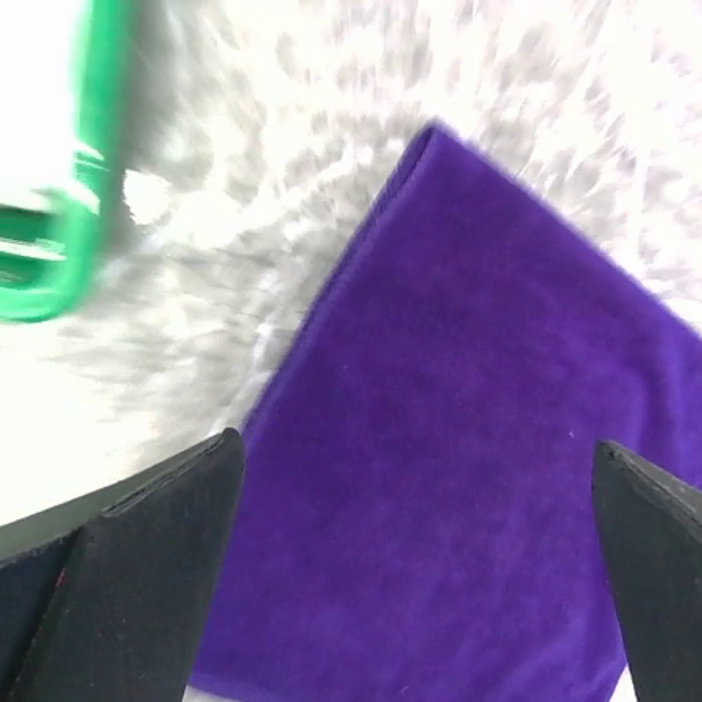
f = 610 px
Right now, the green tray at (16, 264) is 14.6 centimeters from the gripper tips.
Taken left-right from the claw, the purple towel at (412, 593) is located 0.9 centimeters to the left.
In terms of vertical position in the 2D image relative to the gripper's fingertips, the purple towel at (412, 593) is further down.
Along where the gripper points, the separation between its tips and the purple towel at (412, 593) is 3.6 centimeters.
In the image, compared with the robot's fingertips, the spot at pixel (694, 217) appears higher.
